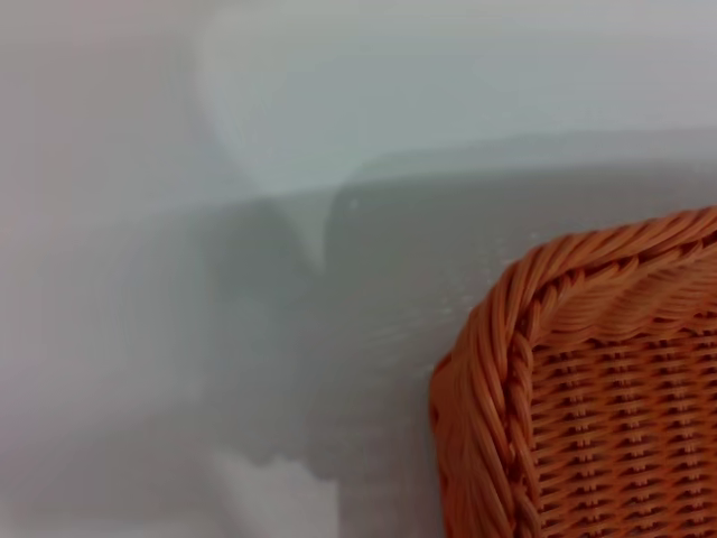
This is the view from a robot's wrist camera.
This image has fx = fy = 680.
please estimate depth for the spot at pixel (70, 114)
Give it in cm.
23.8 centimeters.
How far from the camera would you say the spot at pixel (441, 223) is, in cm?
26.4 centimeters.
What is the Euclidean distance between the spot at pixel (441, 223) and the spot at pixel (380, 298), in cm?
3.9 centimeters.
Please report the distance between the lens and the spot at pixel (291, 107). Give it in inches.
9.9 inches.
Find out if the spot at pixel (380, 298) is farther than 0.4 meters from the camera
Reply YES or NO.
NO.
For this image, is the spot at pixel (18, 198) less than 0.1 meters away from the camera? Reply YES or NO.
NO.
